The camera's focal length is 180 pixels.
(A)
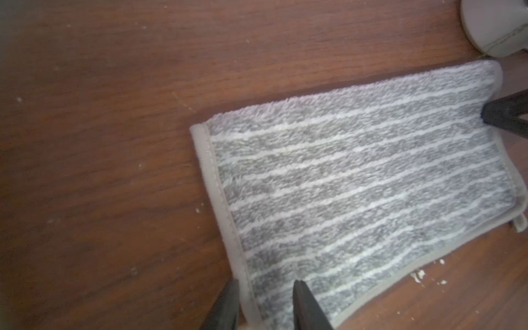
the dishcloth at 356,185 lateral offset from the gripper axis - Right 6.3 cm.
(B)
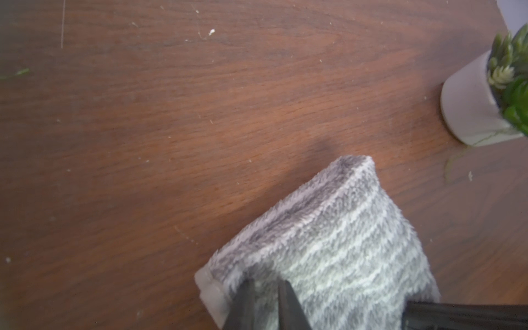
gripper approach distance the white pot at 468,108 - 12.8 cm.
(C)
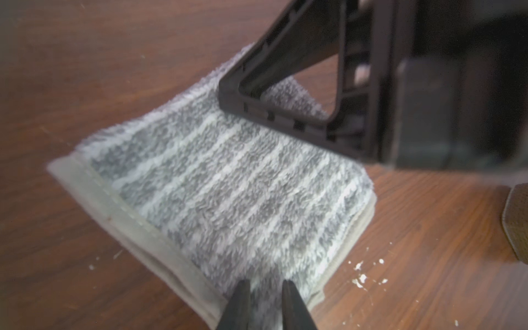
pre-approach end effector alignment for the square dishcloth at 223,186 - Left 2.3 cm, up 3.3 cm.
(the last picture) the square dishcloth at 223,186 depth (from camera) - 10.6 cm.
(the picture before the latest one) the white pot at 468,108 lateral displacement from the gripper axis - Right 20.4 cm.
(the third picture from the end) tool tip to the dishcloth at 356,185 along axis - 4.6 cm.
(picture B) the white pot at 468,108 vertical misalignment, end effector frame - Up 5.7 cm.
